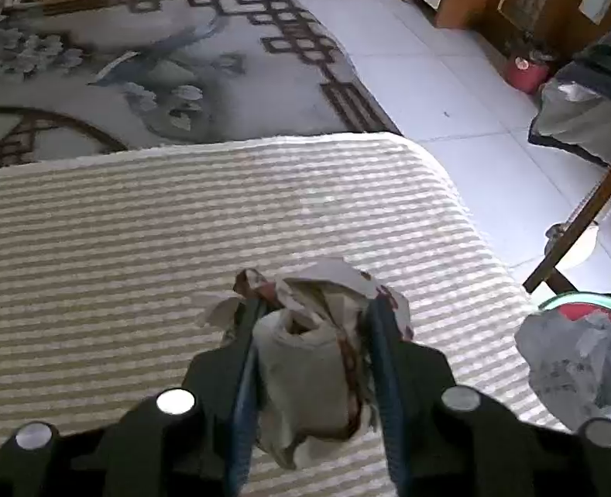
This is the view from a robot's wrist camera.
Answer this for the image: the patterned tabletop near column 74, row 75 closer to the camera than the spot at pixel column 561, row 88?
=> yes
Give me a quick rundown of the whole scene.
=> A two-fingered dark gripper is holding a crumpled beige cloth-like item with reddish-brown patches over a beige and white striped or checked surface. Behind it is a grey rug with a bird, flowers and a dark geometric border. To the right there's a pale tiled floor with some plastic bags, a wooden leg and other household clutter.
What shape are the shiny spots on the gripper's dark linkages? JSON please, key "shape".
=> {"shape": "round"}
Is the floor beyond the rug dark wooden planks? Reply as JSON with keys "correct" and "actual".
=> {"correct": false, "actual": "white tiles"}
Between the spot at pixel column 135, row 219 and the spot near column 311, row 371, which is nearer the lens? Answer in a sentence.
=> Comparing the spot near column 311, row 371 and the spot at pixel column 135, row 219, the smaller distance from the camera belongs to the spot near column 311, row 371.
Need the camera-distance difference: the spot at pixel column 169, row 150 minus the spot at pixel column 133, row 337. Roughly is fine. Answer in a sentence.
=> Compared with the spot at pixel column 133, row 337, the spot at pixel column 169, row 150 is farther from the lens by 101 mm.
